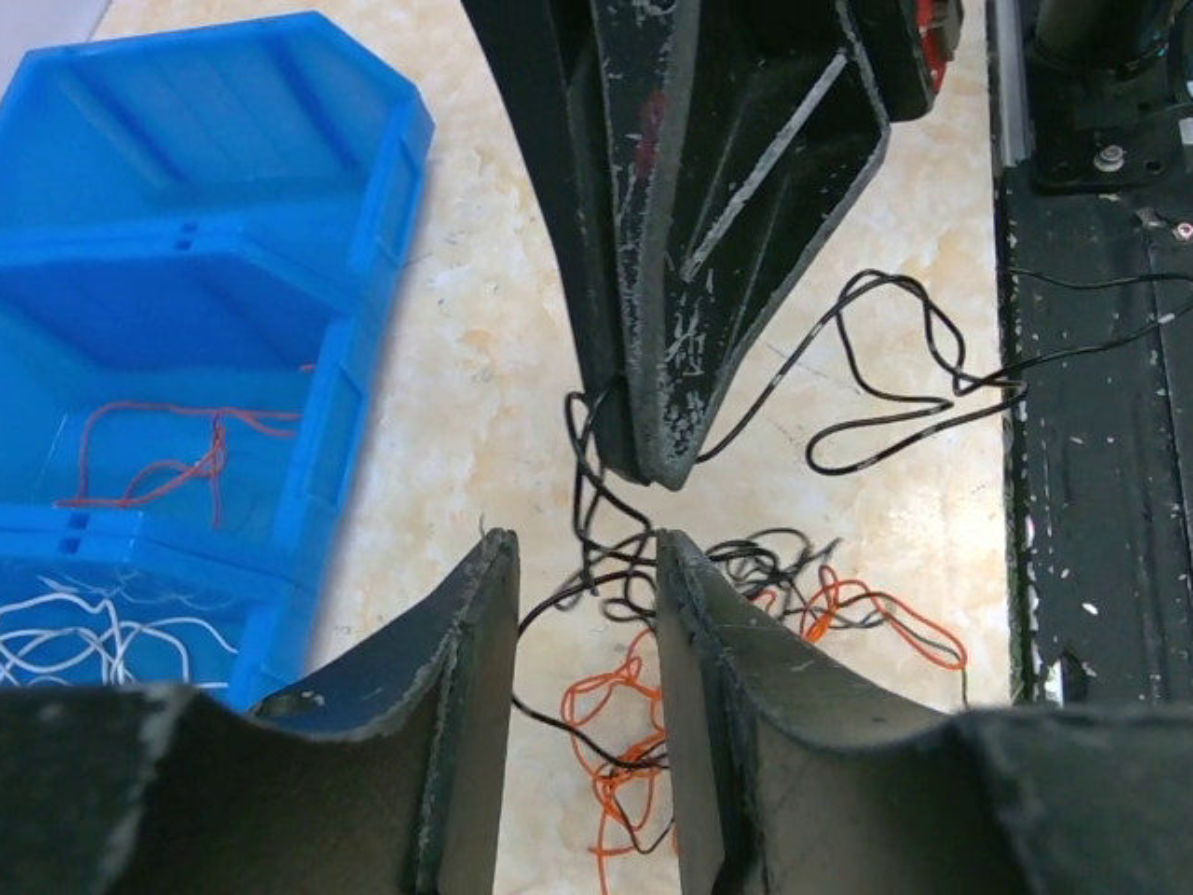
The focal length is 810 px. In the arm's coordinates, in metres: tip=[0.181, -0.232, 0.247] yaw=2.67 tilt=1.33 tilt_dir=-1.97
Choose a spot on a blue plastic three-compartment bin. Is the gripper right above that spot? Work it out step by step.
Blue plastic three-compartment bin: pixel (135, 321)
Where the gripper would land: (733, 718)
Offset right in the image ≈ -0.310 m
Offset up in the image ≈ 0.214 m
Image right, in the arm's axes = (cos(yaw), sin(yaw)) = (cos(2.67), sin(2.67)) = (-0.891, 0.454)
Image up, in the arm's axes = (-sin(yaw), cos(yaw)) = (-0.454, -0.891)
Move = offset right · image right + offset up · image up = -0.310 · (-0.891, 0.454) + 0.214 · (-0.454, -0.891) = (0.179, -0.331) m
Target = tip + move = (0.181, -0.232) + (0.179, -0.331) = (0.360, -0.563) m
Distance to move = √(0.179² + (-0.331)²) = 0.376 m
Lined up (within 0.02 m)? 0.376 ≥ 0.02, so no
